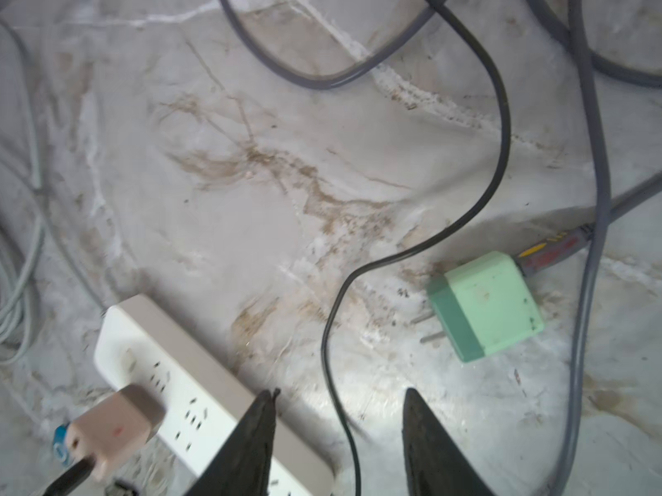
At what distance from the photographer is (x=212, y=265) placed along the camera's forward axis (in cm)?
23.3

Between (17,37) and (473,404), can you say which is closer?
(473,404)

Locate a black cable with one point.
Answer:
[505,129]

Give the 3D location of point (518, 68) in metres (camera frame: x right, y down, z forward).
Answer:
(0.098, -0.087, 0.141)

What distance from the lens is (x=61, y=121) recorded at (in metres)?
0.28

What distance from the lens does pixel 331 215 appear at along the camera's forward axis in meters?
0.19

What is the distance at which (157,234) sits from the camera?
251 mm

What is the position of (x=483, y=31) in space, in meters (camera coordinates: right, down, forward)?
(0.081, -0.107, 0.144)

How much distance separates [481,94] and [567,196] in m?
0.07

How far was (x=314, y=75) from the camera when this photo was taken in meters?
0.18

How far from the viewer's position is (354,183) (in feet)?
0.59

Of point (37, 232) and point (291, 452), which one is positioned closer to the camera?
point (291, 452)

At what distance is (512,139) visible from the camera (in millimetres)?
147

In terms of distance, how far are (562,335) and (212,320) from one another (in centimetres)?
24.6

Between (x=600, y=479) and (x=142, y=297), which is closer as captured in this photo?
(x=600, y=479)

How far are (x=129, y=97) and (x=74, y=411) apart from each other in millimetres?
343

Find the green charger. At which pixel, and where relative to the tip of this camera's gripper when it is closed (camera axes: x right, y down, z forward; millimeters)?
[487, 304], offset (75, -24, 42)

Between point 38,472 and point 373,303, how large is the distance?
53.8 centimetres

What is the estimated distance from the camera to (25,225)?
32.1cm
